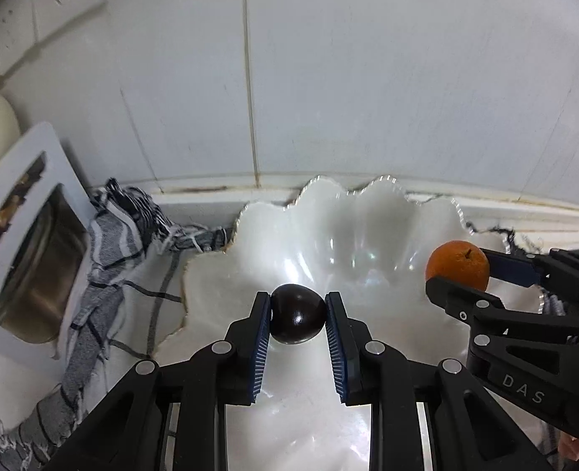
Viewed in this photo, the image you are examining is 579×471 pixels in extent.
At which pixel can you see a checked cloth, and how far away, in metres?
(104,293), 0.188 metres

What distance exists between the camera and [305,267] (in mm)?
208

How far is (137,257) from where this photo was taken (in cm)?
21.5

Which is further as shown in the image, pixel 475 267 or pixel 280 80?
pixel 280 80

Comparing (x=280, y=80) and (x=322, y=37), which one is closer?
(x=322, y=37)

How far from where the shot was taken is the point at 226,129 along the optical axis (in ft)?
0.642

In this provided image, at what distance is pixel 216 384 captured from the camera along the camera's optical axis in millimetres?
60

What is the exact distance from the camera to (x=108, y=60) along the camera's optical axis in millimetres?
130

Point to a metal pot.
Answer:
(29, 259)

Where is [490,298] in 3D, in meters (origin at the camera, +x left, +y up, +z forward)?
(-0.097, -0.031, 0.093)

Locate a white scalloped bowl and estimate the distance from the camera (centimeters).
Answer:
(363, 225), 22.0 centimeters

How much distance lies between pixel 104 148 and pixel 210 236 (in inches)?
5.70

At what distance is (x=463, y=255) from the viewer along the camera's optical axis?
0.439 feet

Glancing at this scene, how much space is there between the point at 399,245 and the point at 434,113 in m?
0.125

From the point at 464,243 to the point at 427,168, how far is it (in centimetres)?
11.2

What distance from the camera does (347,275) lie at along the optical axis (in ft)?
0.708

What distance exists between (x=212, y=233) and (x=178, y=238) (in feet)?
0.111

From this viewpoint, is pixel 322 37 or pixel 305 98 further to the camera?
pixel 305 98

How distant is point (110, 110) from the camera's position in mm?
167

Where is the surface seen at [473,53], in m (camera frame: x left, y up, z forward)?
(-0.145, 0.145, 0.126)

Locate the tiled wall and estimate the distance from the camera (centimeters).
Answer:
(342, 74), 15.9 centimeters
